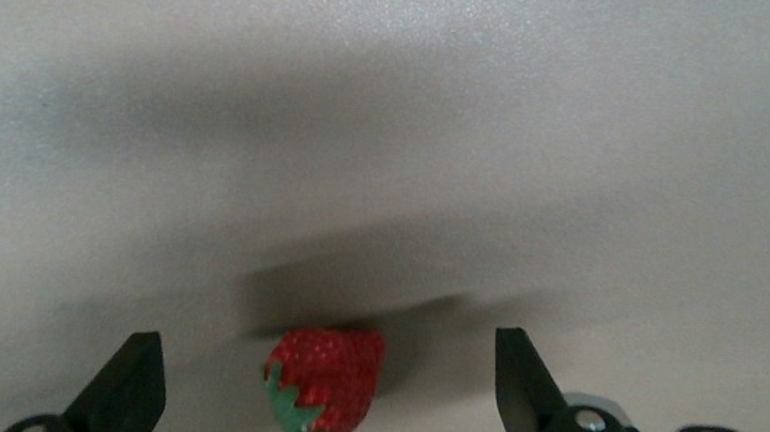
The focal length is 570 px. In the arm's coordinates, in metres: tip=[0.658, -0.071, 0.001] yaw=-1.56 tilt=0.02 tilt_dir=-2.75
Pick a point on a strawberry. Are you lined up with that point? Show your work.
Strawberry: pixel (323, 371)
Where the gripper would land: (330, 339)
Gap right in the picture ≈ -0.001 m
Gap up in the picture ≈ -0.003 m
Picture right, in the arm's axes = (cos(yaw), sin(yaw)) = (cos(-1.56), sin(-1.56)) = (0.011, -1.000)
Picture up, in the arm's axes = (-sin(yaw), cos(yaw)) = (1.000, 0.011)
Move = gap right · picture right + gap up · picture up = -0.001 · (0.011, -1.000) + (-0.003) · (1.000, 0.011) = (-0.003, 0.001) m
New position = tip + move = (0.658, -0.071) + (-0.003, 0.001) = (0.655, -0.070) m
Length of the move = √((-0.003)² + 0.001²) = 0.003 m
Lined up (within 0.02 m)? 0.003 < 0.02, so yes
